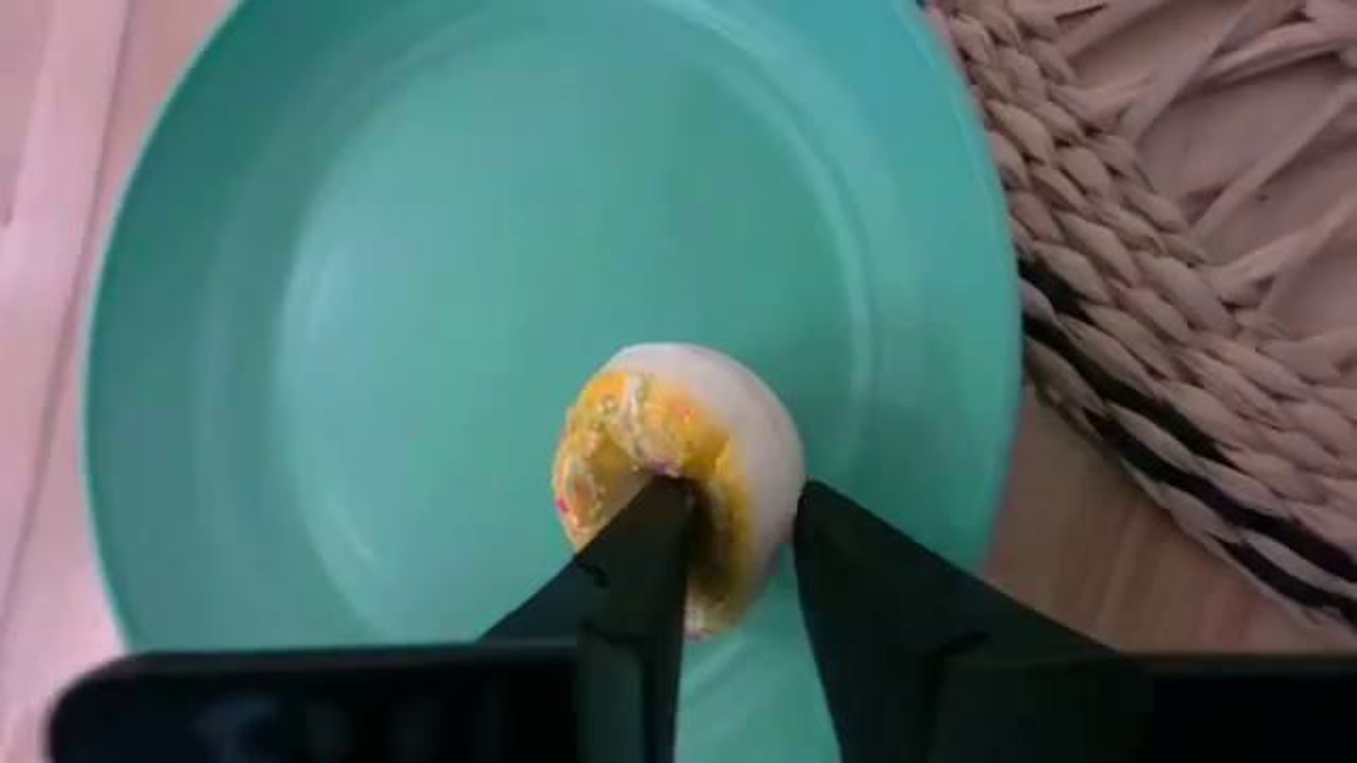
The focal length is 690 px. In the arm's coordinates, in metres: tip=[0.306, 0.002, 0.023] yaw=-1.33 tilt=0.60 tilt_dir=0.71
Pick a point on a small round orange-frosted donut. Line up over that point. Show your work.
Small round orange-frosted donut: at (732, 450)
Spot straight below the gripper: (747, 508)
Gap right in the image ≈ 0.002 m
Gap up in the image ≈ 0.008 m
Image right, in the arm's axes = (cos(yaw), sin(yaw)) = (cos(-1.33), sin(-1.33)) = (0.238, -0.971)
Image up, in the arm's axes = (-sin(yaw), cos(yaw)) = (0.971, 0.238)
Move = gap right * image right + gap up * image up = 0.002 * (0.238, -0.971) + 0.008 * (0.971, 0.238) = (0.008, 0.000) m
Target = tip + move = (0.306, 0.002) + (0.008, 0.000) = (0.314, 0.002) m
Distance to move = sqrt(0.008^2 + 0.000^2) = 0.008 m
Lined up already (within 0.02 m)? 0.008 < 0.02, so yes
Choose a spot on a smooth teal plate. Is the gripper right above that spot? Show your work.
Smooth teal plate: at (340, 318)
Spot straight below the gripper: (747, 508)
Gap right in the image ≈ -0.101 m
Gap up in the image ≈ 0.045 m
Image right, in the arm's axes = (cos(yaw), sin(yaw)) = (cos(-1.33), sin(-1.33)) = (0.238, -0.971)
Image up, in the arm's axes = (-sin(yaw), cos(yaw)) = (0.971, 0.238)
Move = gap right * image right + gap up * image up = -0.101 * (0.238, -0.971) + 0.045 * (0.971, 0.238) = (0.020, 0.109) m
Target = tip + move = (0.306, 0.002) + (0.020, 0.109) = (0.326, 0.111) m
Distance to move = sqrt(0.020^2 + 0.109^2) = 0.111 m
Lined up (within 0.02 m)? 0.111 >= 0.02, so no
